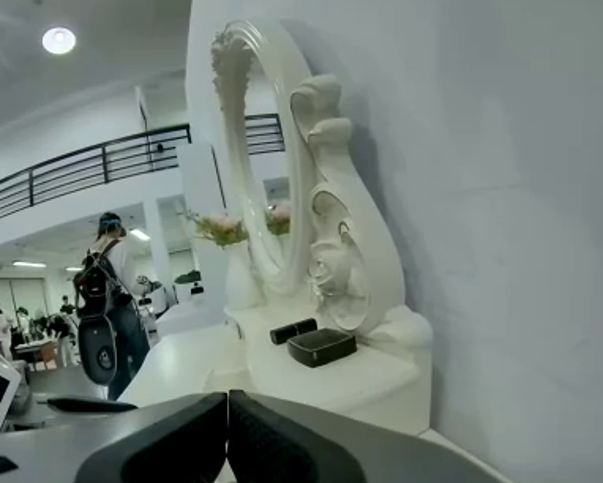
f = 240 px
- How far into the scene is pixel <414, 447>, counting from the camera? (in m) Tell me briefly.
- Somewhere near 0.06 m.
- Say the depth of pixel <33, 112>. (in m) Tell me briefly.
- Depth: 2.48 m.
- Which would the camera see as farther away: pixel <108, 161> or pixel <174, 82>? Answer in a sentence.
- Pixel <174, 82> is deeper.
- Find the depth of pixel <62, 166>. (in m) Answer in a sentence.
- Pixel <62, 166> sits about 2.72 m away.
